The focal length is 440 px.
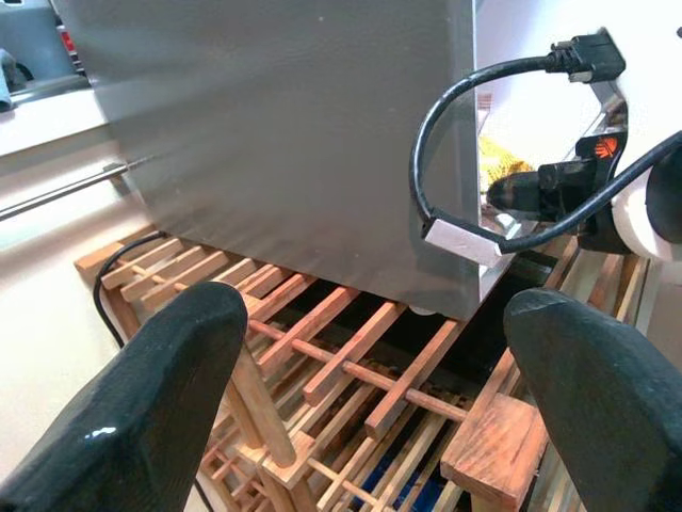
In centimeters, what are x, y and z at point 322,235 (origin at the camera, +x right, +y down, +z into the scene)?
(-1.7, -1.9, 33.3)

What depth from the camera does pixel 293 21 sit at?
243 mm

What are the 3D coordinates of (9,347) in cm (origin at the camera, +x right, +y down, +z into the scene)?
(-35.4, 9.1, 45.2)

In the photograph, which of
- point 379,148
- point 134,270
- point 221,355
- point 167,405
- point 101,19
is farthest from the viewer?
point 134,270

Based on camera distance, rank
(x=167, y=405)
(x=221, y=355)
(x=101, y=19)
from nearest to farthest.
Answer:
1. (x=167, y=405)
2. (x=221, y=355)
3. (x=101, y=19)

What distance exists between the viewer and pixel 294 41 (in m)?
0.250

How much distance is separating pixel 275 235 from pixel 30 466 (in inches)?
12.86

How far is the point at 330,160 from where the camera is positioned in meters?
0.283

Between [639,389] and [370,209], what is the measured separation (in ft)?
0.757

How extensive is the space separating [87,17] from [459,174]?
0.355m

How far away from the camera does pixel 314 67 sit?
25.1 cm

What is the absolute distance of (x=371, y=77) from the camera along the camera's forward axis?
0.231 meters

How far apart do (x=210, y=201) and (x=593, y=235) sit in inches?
12.90

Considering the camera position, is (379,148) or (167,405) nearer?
(167,405)

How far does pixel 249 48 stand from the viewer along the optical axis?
0.273 meters

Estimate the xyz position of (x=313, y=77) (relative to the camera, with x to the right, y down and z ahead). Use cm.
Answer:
(-1.8, -10.8, 25.5)

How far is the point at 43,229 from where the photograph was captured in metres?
0.452

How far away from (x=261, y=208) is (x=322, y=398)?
0.561ft

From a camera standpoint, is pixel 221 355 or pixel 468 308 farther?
pixel 468 308

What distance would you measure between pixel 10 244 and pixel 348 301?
354 millimetres

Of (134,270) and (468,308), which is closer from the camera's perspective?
(468,308)

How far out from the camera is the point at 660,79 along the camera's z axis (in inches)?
6.87

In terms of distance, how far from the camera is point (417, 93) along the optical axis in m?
0.218
